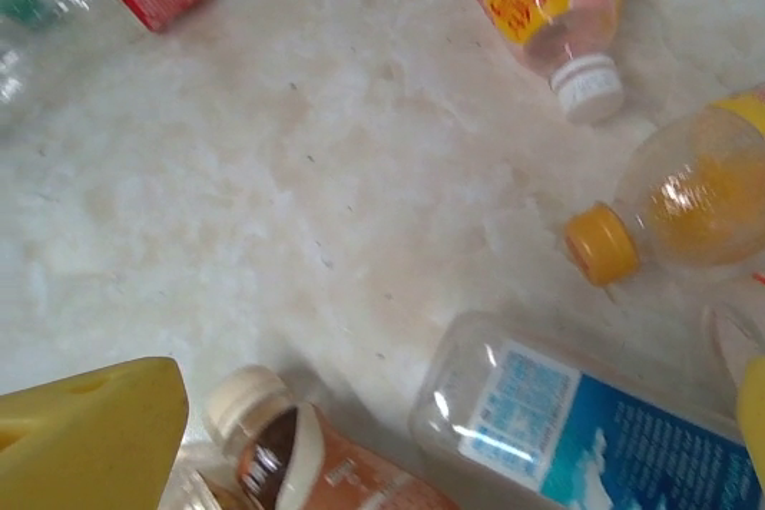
Trimming one side off the image so that the blue-labelled bottle near column 588, row 424 is cut out, which side goes, the left or right?

Right.

If this shot were displayed mirrored, like a selfie preview, is the blue-labelled bottle near column 588, row 424 on the right or left of the brown bottle near column 287, row 460?

Left.

